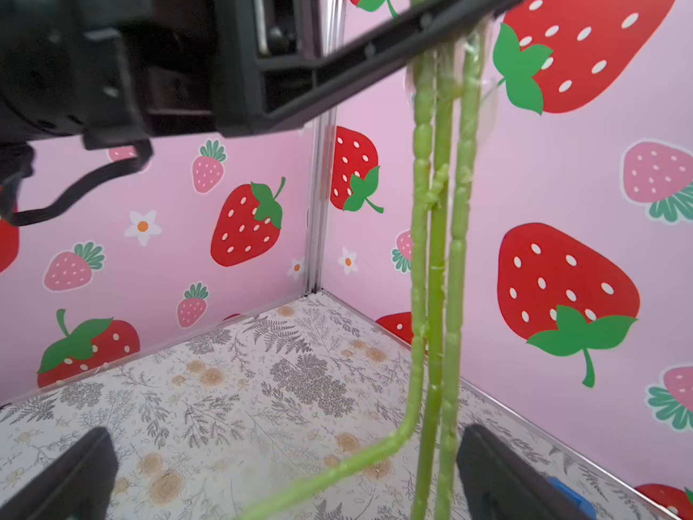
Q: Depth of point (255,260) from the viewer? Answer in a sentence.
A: From the viewpoint of this photo, point (255,260) is 79 cm away.
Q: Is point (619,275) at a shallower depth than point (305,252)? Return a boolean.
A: True
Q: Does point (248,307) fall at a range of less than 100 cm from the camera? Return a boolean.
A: True
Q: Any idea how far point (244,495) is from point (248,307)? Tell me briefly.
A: Point (244,495) and point (248,307) are 44 cm apart.
